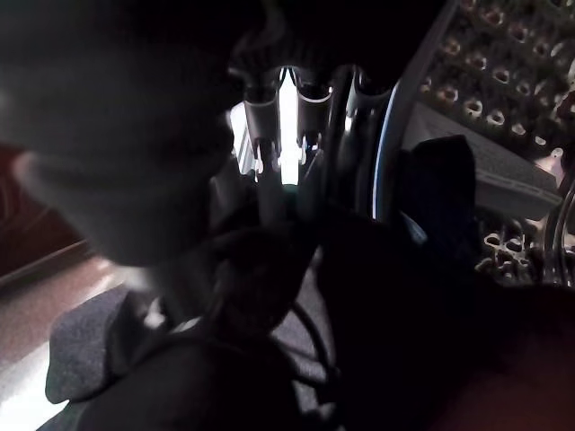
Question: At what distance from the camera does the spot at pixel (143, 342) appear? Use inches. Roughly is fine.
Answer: 4 in

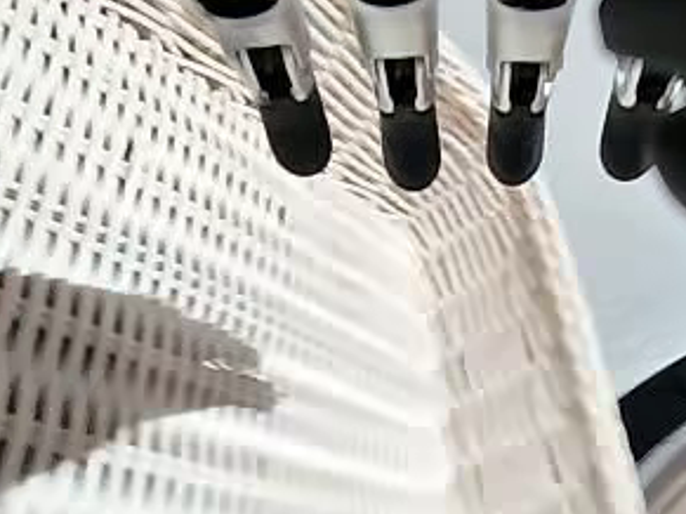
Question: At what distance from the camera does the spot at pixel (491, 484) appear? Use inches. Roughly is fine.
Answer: 9 in

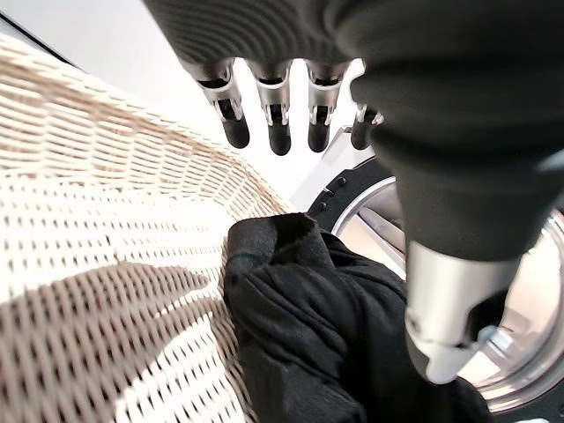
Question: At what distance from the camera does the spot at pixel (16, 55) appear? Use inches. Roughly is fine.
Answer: 5 in

